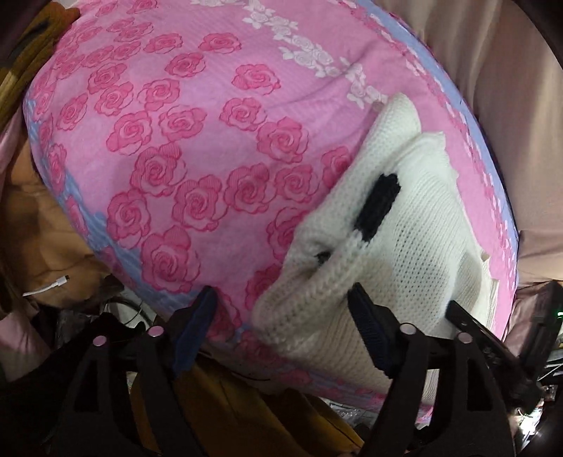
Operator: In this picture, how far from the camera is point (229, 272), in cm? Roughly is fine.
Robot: approximately 12 cm
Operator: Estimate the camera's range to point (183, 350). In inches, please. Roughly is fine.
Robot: approximately 3 in
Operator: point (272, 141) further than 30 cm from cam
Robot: no
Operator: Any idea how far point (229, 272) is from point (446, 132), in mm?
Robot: approximately 390 mm
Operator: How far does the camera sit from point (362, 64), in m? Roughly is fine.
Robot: approximately 0.18 m
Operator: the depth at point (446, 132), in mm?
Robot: approximately 259 mm
